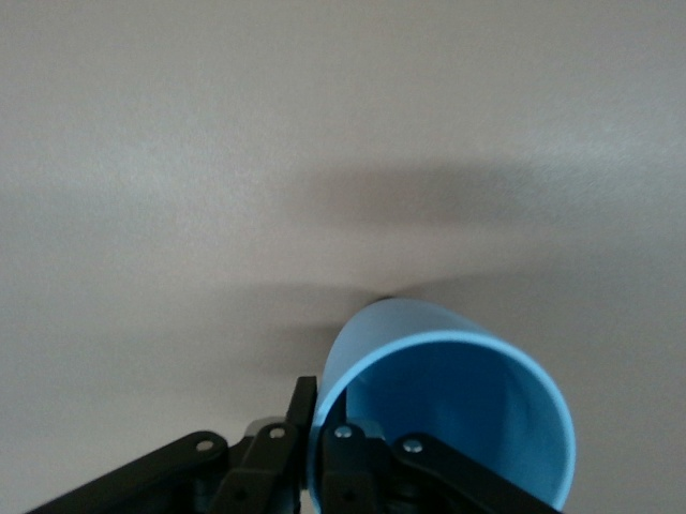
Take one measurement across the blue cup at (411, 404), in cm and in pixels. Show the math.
Physical size: about 7.6 cm
Endpoints: (317, 405), (565, 403)
Size in the image = sqrt((565 - 317)^2 + (405 - 403)^2) = 248 px
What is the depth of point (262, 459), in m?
0.105
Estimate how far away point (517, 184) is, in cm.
20.3
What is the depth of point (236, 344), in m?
0.213
